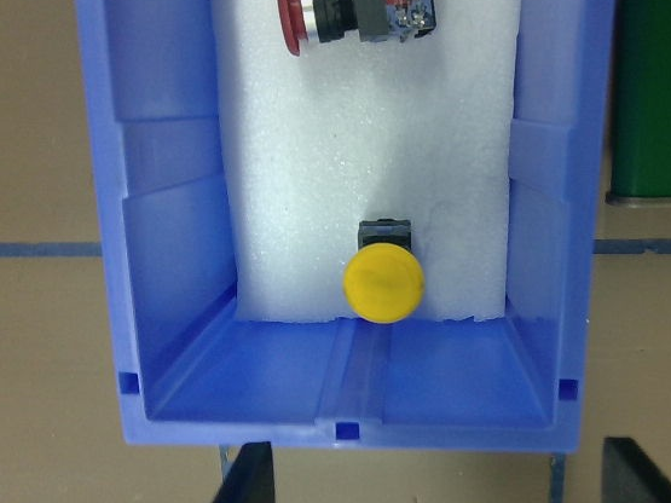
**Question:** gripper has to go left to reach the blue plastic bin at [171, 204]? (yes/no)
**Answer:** yes

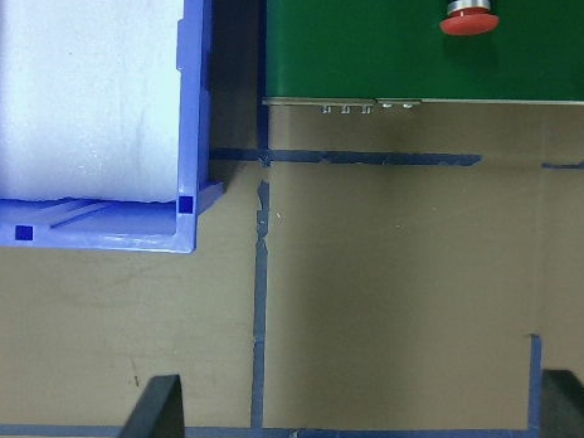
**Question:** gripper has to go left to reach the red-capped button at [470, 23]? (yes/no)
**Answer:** no

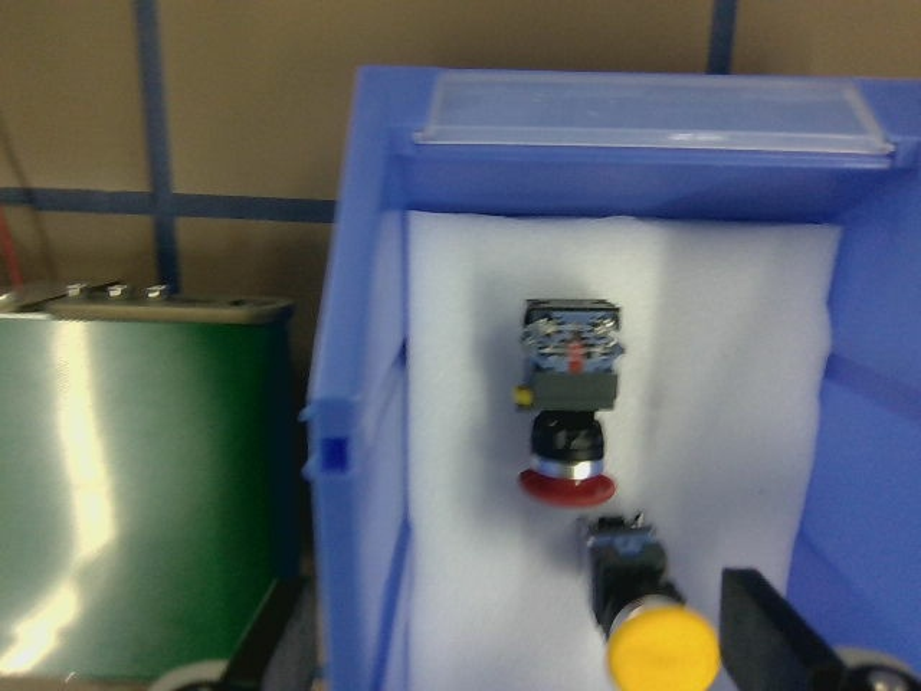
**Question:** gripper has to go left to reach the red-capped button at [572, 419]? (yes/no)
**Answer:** no

